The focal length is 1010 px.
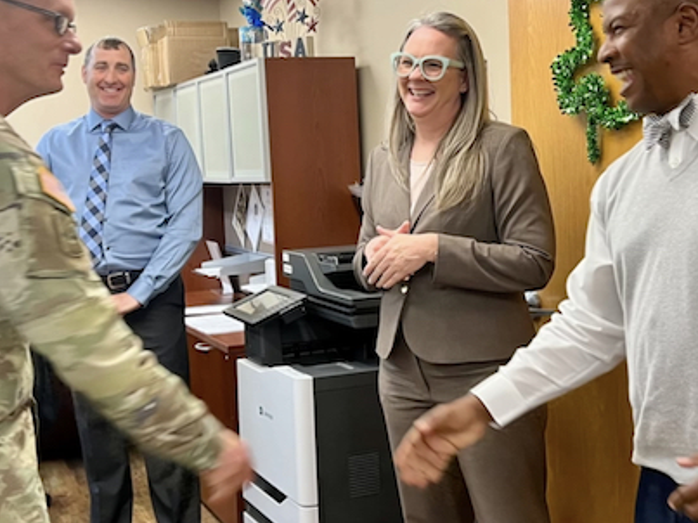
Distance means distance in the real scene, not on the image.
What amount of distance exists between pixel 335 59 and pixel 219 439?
3092 mm

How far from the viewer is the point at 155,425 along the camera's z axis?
1.39m

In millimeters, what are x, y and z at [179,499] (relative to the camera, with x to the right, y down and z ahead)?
(-538, 755, 3190)

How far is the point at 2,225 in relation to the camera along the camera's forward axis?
1319 millimetres

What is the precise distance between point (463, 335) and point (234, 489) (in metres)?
0.85

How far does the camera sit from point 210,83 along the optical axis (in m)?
4.82

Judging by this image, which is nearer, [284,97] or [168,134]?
[168,134]

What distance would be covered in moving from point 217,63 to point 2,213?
3.68 metres

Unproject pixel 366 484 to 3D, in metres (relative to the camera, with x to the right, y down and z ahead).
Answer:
(0.05, 0.61, 2.76)

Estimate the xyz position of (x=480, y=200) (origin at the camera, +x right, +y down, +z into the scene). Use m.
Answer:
(0.29, -0.14, 2.23)

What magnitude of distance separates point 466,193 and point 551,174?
0.35m

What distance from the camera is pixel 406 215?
91.8 inches

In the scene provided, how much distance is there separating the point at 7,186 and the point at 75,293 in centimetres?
17

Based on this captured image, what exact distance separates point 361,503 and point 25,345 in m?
1.50

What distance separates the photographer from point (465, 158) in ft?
7.29

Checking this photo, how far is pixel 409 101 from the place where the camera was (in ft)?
7.51

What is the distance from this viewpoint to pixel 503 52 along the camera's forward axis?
3.41m

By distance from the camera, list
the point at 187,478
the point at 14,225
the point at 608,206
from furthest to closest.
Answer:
the point at 187,478, the point at 608,206, the point at 14,225

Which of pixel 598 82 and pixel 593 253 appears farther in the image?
pixel 598 82

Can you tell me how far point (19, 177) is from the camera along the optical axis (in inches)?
52.2

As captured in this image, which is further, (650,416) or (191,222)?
(191,222)

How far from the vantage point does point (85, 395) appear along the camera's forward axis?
4.52 feet

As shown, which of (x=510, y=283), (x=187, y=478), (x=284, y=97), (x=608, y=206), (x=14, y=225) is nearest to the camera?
(x=14, y=225)
